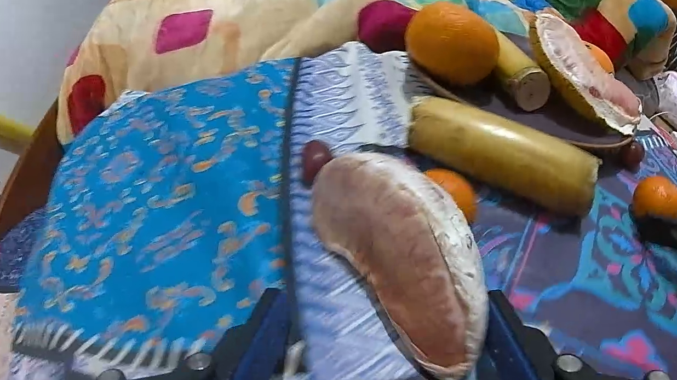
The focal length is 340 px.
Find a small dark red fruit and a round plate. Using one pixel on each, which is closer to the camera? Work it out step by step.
Small dark red fruit: at (317, 156), depth ≈ 16.8 cm
Round plate: at (554, 118), depth ≈ 22.0 cm
Compare the depths: 16.8 < 22.0
Closer: small dark red fruit
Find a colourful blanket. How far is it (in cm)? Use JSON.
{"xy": [211, 15], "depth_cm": 39.6}
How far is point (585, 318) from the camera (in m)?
0.124
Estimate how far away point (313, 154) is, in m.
0.168
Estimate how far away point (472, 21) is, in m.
0.196
